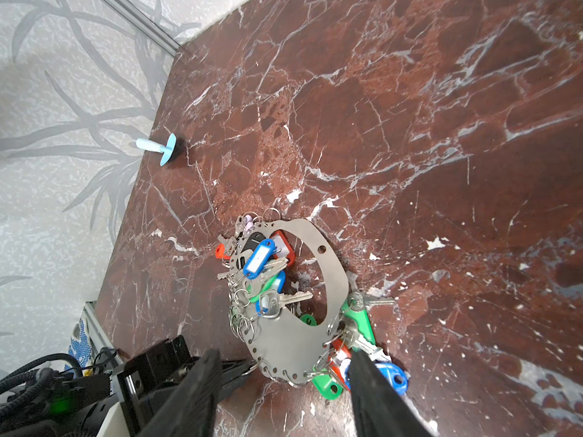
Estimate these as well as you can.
1. What is the distance between the camera and the surface at (433, 65), in cm? Format: JSON
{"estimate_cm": 23.9}
2. Tell me the distance between the camera and the surface at (446, 91). In cm, please. Format: JSON
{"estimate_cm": 22.7}
3. Please tell me the depth of the surface at (406, 198) as seen from the camera. In cm, please. Format: JSON
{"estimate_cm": 22.5}
4. From the camera, how far is the surface at (99, 263), in cm? Format: JSON
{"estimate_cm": 66.7}
5. How far does the camera sit from the surface at (129, 380), in cm? Format: JSON
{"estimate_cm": 20.3}
